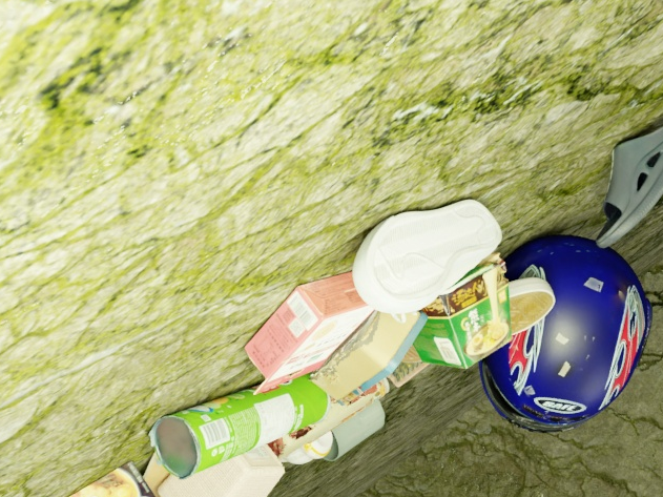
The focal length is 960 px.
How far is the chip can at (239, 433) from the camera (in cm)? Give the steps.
Opposite edges: (155, 454), (319, 387)
Physical size parallel to the image plane ≈ 19.9 cm
Apparent size = √((319 − 155)² + (454 − 387)²) = 177 px
Distance = focal length × physical size ÷ apparent size = 960 × 19.9 ÷ 177 = 107.9 cm
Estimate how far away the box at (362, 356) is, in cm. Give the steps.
Opposite edges: (330, 399), (419, 311)
Physical size parallel to the image plane ≈ 14.0 cm
Apparent size = √((419 − 330)² + (399 − 311)²) = 125 px
Distance = focal length × physical size ÷ apparent size = 960 × 14.0 ÷ 125 = 107.5 cm
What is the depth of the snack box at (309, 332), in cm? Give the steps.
Opposite edges: (355, 288), (256, 391)
Physical size parallel to the image plane ≈ 14.6 cm
Apparent size = √((355 − 256)² + (391 − 288)²) = 143 px
Distance = focal length × physical size ÷ apparent size = 960 × 14.6 ÷ 143 = 98.0 cm
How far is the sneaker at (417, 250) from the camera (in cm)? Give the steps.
Opposite edges: (358, 294), (489, 210)
Physical size parallel to the image plane ≈ 15.4 cm
Apparent size = √((489 − 358)² + (294 − 210)²) = 156 px
Distance = focal length × physical size ÷ apparent size = 960 × 15.4 ÷ 156 = 94.8 cm
